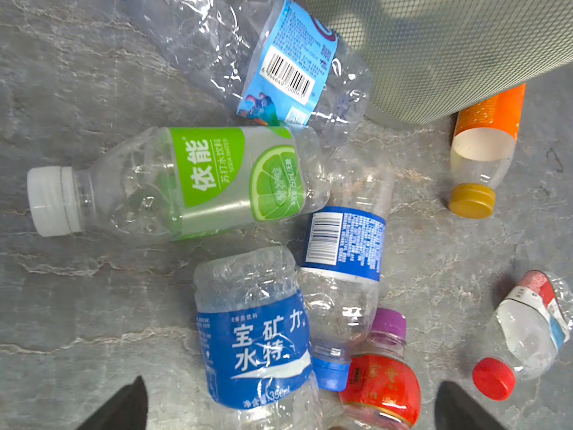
What distance separates the blue cap at 331,373 from the camera? Roughly is fine. -> Roughly 21 cm
I'm about to grab the small red-labelled bottle at 382,395. How wide is it? Roughly is fine. -> Roughly 5 cm
what is distance of the small red-labelled bottle at 382,395 to the camera
Roughly is fine. -> Roughly 22 cm
